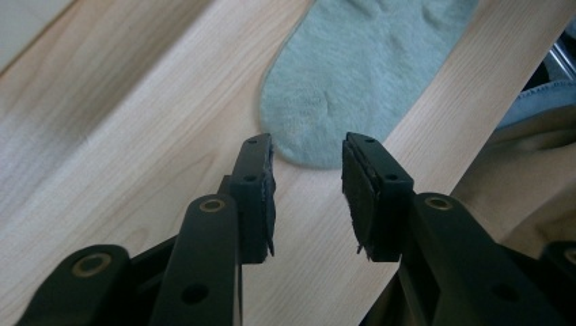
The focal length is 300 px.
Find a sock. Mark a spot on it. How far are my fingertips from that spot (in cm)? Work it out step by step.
Where the fingertips would meet: at (301, 150), depth ≈ 10.8 cm
Sock: at (352, 71), depth ≈ 16.8 cm
Forward = object depth − fingertip depth = 16.8 − 10.8 = 6.0 cm
Right of the fingertips ≈ 3.2 cm
Down from the fingertips ≈ -4.8 cm
Total distance = √(forward² + right² + down²) = √(6.0² + 3.2² + (-4.8)²) = 8.3 cm
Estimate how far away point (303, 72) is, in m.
0.16
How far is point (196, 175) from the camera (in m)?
0.15
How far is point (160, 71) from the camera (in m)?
0.14
